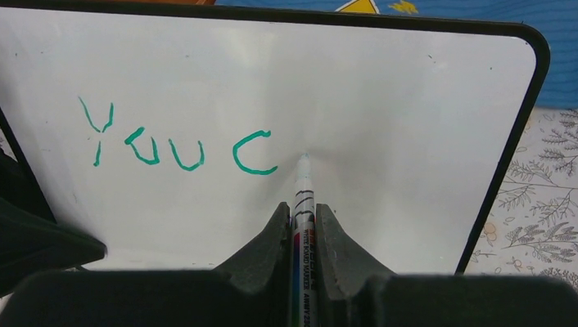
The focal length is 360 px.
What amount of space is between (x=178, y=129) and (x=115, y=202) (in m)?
0.081

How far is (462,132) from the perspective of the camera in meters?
0.182

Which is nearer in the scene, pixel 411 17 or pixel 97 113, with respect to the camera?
pixel 411 17

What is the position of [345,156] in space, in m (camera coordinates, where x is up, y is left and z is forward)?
(0.004, -0.032, 0.200)

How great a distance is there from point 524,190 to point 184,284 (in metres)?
0.371

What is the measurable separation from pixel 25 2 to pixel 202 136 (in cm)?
10.6

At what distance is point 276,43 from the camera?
0.568 ft

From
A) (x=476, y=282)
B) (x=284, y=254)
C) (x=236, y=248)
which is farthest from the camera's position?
(x=236, y=248)

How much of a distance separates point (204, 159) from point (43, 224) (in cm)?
11.6

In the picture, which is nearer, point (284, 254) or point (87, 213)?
point (284, 254)

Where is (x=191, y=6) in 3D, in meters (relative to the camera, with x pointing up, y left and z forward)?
(0.075, 0.046, 0.172)

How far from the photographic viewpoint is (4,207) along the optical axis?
0.699ft

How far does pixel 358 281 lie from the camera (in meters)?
0.071

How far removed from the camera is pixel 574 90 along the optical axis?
0.343m

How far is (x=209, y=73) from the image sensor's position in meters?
0.186

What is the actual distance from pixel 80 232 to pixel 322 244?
0.236 m

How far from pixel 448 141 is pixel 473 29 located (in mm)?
57

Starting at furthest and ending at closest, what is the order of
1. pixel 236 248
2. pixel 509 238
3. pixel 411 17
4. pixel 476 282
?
1. pixel 509 238
2. pixel 236 248
3. pixel 411 17
4. pixel 476 282

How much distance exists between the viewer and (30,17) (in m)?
0.186

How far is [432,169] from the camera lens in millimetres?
196

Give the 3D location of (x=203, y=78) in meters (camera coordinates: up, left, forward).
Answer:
(0.045, 0.044, 0.188)

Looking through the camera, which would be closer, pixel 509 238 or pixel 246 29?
pixel 246 29

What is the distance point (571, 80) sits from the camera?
1.134 ft
